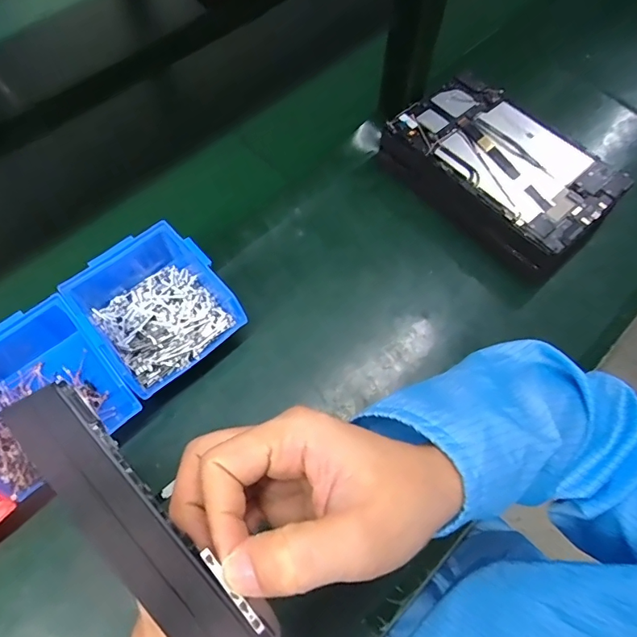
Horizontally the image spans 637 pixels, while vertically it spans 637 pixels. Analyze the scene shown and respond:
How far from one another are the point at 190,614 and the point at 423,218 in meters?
0.464

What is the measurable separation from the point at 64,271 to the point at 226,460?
1.631 ft

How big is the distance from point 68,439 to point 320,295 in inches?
13.27

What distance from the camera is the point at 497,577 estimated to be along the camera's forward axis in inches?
14.67

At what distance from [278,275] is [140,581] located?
0.359m

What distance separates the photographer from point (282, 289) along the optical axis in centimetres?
49.4

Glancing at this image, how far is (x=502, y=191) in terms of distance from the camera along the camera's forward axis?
0.492 meters

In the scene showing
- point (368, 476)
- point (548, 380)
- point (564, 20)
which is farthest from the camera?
point (564, 20)

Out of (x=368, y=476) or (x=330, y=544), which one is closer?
(x=330, y=544)

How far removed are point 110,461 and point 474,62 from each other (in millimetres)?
927

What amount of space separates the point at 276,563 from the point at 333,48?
23.74 inches

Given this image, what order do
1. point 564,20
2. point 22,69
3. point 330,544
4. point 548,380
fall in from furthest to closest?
point 22,69, point 564,20, point 548,380, point 330,544

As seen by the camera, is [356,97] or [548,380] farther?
[356,97]

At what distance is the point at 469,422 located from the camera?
0.875 feet

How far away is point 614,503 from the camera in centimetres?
32.5

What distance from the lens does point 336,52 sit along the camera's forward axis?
58.2cm

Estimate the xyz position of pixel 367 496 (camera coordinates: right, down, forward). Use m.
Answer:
(0.021, 0.076, 0.198)

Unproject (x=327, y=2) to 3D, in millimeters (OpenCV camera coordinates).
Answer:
(11, -387, 552)

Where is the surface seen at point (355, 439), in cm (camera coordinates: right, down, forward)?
(1.7, 5.7, 21.6)

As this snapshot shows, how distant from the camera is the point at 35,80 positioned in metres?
1.018

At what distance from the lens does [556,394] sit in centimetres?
33.4

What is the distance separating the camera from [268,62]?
2.178ft

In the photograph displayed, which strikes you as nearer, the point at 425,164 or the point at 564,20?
the point at 425,164
